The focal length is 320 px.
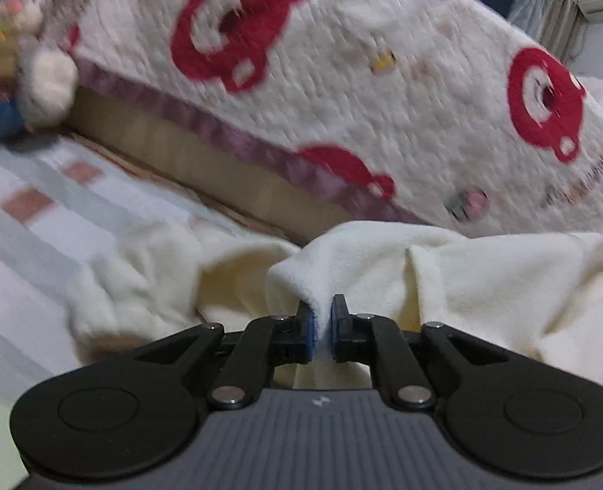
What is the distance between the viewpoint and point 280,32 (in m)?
0.398

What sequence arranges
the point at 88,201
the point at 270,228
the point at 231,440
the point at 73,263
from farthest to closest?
the point at 270,228, the point at 88,201, the point at 73,263, the point at 231,440

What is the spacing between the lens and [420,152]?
46.9 centimetres

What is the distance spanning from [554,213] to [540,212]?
4.1cm

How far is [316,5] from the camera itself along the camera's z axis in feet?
1.243

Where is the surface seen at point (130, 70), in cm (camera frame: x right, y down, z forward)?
(-30.3, -29.7, 43.5)

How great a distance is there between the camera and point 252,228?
523 mm

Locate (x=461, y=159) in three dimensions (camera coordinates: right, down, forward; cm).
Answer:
(26.3, -14.0, 46.7)

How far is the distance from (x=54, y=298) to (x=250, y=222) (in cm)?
34.5

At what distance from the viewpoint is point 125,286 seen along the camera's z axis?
231 millimetres

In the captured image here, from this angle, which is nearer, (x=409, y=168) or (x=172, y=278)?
(x=172, y=278)

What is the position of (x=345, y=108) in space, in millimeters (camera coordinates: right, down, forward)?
(65, -206, 446)

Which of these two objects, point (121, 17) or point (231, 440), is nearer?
point (231, 440)

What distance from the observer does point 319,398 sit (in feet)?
0.207

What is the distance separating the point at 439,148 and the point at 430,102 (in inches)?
3.04

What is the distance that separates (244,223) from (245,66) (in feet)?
0.831

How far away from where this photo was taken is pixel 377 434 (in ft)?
0.168

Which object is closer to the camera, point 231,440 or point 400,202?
point 231,440

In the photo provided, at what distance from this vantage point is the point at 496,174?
18.52 inches

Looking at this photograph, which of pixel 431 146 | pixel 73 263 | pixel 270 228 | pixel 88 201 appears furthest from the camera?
pixel 270 228

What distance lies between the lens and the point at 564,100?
40.6cm

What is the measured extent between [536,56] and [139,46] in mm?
719

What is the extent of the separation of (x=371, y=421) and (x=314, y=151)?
1.495 feet
